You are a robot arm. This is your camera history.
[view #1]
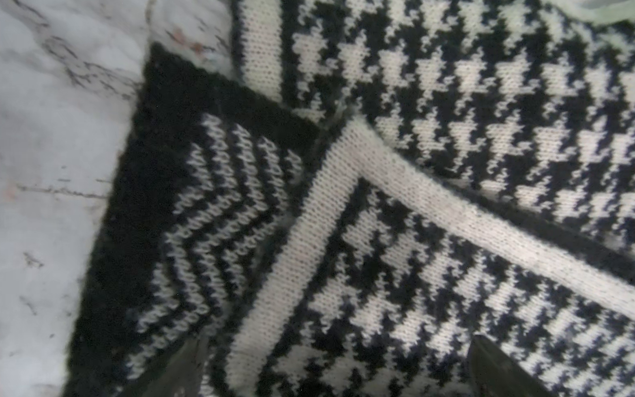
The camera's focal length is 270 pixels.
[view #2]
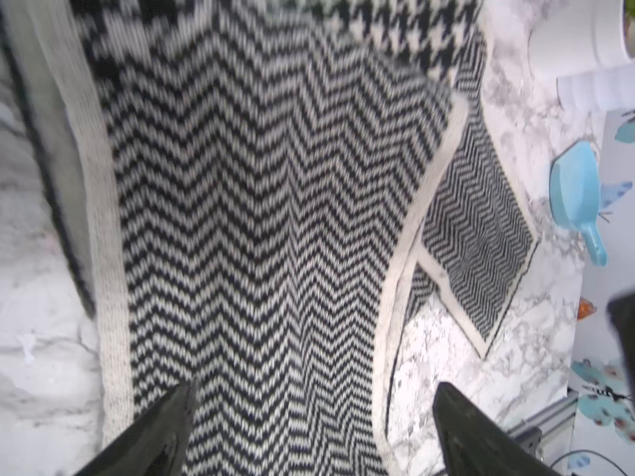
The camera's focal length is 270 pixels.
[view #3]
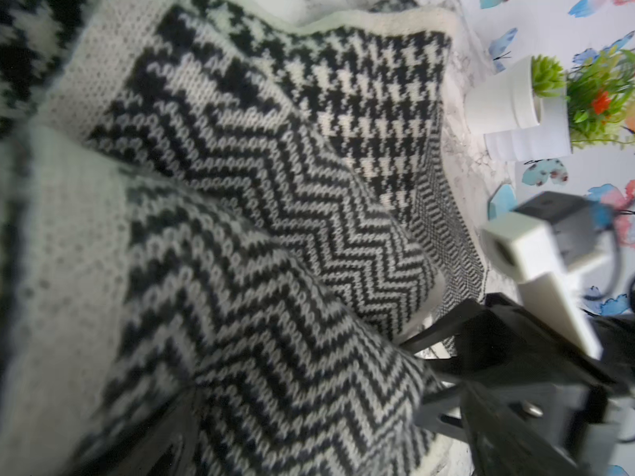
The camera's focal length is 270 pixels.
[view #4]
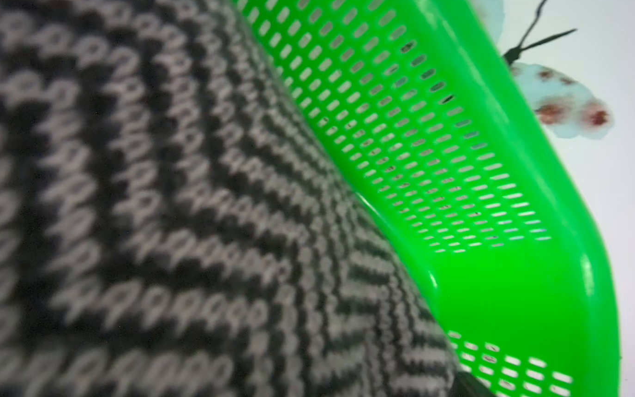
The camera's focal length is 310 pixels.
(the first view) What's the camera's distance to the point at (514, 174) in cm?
approx. 12 cm
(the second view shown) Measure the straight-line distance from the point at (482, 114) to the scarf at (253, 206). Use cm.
approx. 30 cm
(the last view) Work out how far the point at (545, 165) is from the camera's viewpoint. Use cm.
approx. 14 cm
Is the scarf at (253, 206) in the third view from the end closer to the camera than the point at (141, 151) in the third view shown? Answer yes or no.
no
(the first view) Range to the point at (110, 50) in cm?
approx. 9 cm
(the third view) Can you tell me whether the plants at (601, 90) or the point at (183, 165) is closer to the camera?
the point at (183, 165)
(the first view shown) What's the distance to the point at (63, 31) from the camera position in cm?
approx. 9 cm
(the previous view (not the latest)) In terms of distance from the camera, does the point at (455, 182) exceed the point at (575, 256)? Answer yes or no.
yes
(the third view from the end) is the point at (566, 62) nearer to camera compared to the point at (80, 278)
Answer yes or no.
no
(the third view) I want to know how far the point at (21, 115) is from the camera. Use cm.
approx. 10 cm
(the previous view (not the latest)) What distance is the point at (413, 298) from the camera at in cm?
approx. 19 cm
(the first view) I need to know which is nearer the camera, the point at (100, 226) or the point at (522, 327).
the point at (100, 226)
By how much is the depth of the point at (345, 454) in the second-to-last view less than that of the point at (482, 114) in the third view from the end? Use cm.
22 cm
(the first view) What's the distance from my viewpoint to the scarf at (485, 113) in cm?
approx. 11 cm
